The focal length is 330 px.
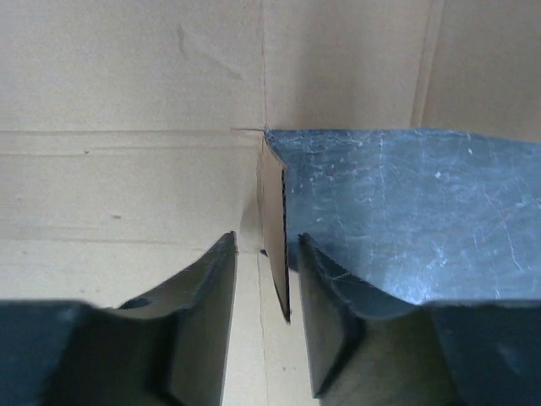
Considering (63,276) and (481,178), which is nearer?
(481,178)

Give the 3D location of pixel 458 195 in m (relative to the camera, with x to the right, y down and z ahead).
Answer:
(0.086, -0.004, 0.150)

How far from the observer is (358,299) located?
0.254 feet

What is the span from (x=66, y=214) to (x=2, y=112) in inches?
2.17

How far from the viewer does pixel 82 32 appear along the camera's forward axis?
131mm

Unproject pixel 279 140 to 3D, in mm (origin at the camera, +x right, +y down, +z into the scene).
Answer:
(4, -28, 145)

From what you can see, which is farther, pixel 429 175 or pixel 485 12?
pixel 429 175

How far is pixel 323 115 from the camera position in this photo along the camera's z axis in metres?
0.138

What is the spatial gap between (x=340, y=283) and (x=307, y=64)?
86 mm

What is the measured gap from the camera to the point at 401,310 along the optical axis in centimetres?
6.8

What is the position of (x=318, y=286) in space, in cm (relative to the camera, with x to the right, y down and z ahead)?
(1.4, 2.4, 9.5)

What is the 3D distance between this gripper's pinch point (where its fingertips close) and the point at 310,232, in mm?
28

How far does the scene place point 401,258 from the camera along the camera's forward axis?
0.169 m

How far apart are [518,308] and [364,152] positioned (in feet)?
0.381

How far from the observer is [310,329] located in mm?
114

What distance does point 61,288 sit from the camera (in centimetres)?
20.0

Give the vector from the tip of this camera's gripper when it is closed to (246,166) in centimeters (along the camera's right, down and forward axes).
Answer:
(-0.9, -3.4, 0.2)

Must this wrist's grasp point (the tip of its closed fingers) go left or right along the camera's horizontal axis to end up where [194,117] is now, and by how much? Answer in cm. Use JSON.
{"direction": "left", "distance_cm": 3.1}

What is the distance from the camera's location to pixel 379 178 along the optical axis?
14.9 centimetres

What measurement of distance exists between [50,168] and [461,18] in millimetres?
189

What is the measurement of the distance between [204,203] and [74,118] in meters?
0.070

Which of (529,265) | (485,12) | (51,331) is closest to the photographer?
(51,331)

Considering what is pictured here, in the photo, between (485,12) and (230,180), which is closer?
(485,12)

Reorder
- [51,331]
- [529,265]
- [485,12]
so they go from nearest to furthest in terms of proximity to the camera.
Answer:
[51,331]
[485,12]
[529,265]

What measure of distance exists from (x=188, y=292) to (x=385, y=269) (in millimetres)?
122

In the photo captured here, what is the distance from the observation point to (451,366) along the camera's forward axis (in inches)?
1.33

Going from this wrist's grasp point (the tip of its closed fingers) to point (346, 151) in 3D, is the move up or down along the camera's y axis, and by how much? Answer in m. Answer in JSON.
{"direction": "up", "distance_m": 0.040}
